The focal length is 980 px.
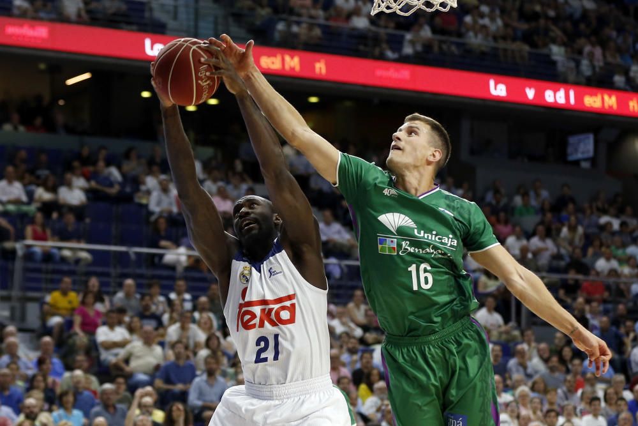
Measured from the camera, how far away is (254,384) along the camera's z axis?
477 centimetres

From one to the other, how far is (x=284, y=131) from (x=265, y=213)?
1.93ft

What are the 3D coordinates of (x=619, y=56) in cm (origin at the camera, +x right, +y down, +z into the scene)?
(663, -345, 2164)

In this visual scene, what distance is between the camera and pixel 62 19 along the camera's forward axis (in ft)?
50.9

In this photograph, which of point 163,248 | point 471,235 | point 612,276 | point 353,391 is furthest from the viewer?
point 612,276

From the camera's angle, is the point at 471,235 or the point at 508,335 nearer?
the point at 471,235

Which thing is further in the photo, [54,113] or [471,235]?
[54,113]

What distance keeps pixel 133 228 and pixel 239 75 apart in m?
10.4

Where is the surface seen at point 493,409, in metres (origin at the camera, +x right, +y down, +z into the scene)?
(0.82, 0.93, 4.62)

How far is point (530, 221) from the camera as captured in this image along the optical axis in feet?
63.2

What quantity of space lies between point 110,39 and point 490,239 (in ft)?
39.8

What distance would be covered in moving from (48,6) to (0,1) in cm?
77

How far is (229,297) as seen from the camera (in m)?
4.84

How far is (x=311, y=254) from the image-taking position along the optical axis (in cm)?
480

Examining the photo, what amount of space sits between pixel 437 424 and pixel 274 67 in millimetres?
12801

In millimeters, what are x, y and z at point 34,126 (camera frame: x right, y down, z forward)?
(-5120, -1551, 17641)

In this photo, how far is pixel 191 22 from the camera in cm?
1725

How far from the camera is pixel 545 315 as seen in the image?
457 cm

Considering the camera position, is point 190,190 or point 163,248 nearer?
point 190,190

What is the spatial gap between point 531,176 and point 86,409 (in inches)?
564

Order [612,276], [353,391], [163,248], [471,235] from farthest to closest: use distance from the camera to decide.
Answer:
[612,276]
[163,248]
[353,391]
[471,235]

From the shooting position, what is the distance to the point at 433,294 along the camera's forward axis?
181 inches

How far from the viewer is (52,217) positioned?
13.6 m
